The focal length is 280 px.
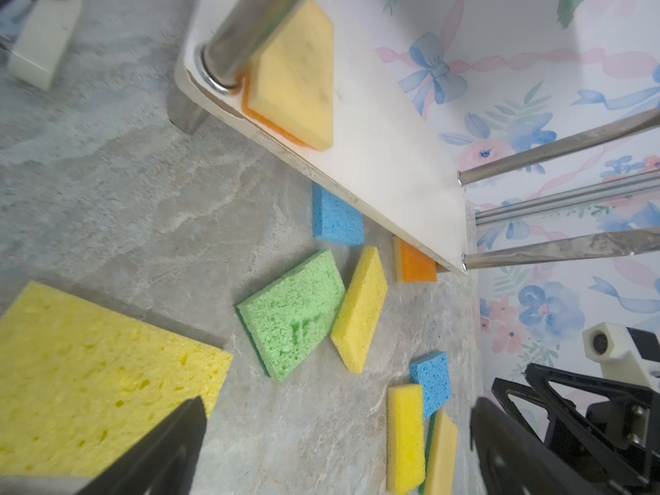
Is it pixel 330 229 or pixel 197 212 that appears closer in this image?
pixel 197 212

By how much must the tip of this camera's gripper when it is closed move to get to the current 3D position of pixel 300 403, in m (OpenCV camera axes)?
(-0.031, 0.089, 0.175)

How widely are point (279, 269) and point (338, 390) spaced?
146mm

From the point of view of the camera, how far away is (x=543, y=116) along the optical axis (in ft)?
1.85

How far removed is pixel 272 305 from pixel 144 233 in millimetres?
106

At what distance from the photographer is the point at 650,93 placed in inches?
19.31

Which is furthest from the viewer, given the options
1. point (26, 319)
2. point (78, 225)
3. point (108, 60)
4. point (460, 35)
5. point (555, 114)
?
point (555, 114)

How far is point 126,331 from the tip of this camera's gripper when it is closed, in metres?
0.14

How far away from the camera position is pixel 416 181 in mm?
386

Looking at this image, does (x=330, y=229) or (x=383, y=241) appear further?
(x=383, y=241)

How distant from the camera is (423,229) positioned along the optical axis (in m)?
0.38

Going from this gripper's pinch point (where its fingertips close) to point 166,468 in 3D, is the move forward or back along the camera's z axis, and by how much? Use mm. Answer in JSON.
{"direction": "back", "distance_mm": 19}

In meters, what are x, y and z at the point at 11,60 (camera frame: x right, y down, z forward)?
(-0.162, -0.089, 0.148)

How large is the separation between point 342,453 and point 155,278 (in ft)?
0.84

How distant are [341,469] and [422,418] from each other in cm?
15.8

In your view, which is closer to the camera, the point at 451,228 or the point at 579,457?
the point at 579,457

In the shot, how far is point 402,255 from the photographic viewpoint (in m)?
0.43

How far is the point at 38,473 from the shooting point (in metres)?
0.13

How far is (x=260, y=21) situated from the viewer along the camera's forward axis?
0.15 metres

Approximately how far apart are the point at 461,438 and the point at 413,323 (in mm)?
271

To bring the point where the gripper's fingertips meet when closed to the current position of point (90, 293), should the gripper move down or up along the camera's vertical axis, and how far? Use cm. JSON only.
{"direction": "up", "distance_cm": 2.7}

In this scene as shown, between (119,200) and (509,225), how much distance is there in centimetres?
94.6

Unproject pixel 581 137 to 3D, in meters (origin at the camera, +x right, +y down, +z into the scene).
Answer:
(0.386, -0.157, 0.418)

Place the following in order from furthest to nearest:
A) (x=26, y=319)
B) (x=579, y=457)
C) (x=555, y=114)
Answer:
(x=555, y=114) > (x=579, y=457) > (x=26, y=319)

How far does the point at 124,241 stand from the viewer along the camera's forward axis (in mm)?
187

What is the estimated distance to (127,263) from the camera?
0.19 metres

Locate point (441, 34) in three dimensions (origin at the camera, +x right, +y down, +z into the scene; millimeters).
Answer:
(186, -331, 464)
